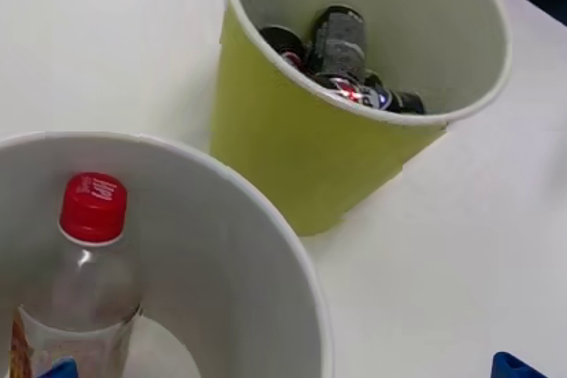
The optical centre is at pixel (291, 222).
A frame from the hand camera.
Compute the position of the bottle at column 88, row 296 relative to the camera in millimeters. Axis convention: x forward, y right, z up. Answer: (263, -99, -37)
